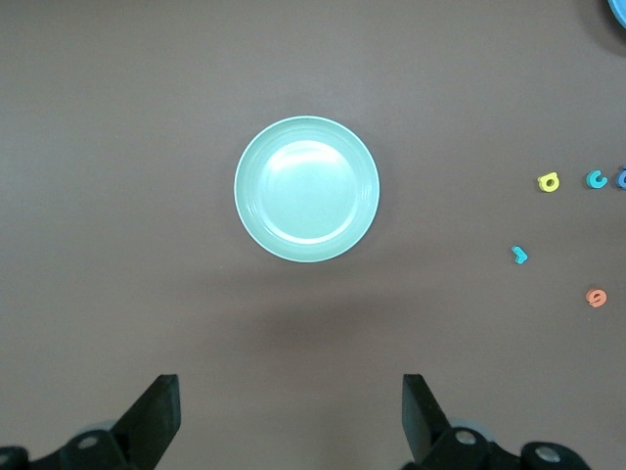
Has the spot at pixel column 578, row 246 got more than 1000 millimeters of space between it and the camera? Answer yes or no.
No.
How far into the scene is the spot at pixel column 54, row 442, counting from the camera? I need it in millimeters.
597 millimeters.
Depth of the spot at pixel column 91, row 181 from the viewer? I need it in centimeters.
53.5 centimeters.
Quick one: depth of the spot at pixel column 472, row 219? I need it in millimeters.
545 millimeters.
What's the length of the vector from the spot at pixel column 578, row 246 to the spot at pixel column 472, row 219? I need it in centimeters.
16.3 centimeters.
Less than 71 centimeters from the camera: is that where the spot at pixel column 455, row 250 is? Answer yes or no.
Yes.
